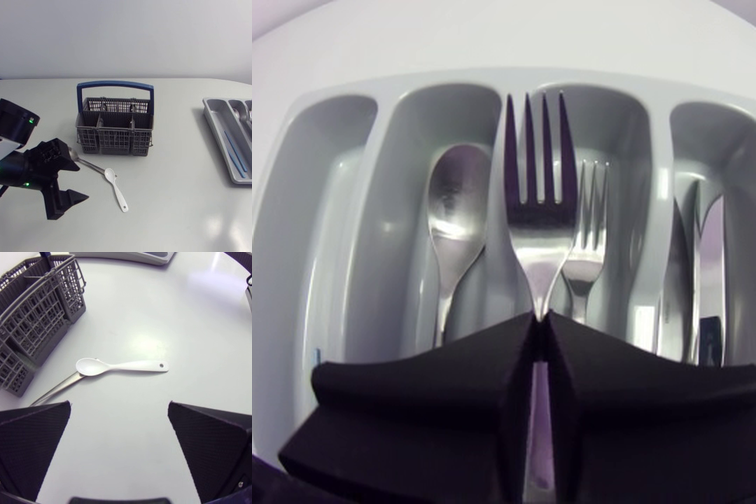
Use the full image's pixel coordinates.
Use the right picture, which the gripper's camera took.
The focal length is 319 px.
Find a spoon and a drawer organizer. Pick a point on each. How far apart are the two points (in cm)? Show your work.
Spoon: pixel (453, 196), depth ≈ 15.9 cm
Drawer organizer: pixel (291, 196), depth ≈ 15.2 cm
Difference in the image plane ≈ 11.1 cm
Depth difference = 15.9 - 15.2 = 0.7 cm
Total distance = sqrt(difference in the image plane^2 + depth difference^2) = sqrt(11.1^2 + 0.7^2) = 11.1 cm
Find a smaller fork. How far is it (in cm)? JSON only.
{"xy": [587, 222], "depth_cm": 16.3}
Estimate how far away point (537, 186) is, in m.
0.11
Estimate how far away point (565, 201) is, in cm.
11.2
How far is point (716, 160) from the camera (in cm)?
16.3
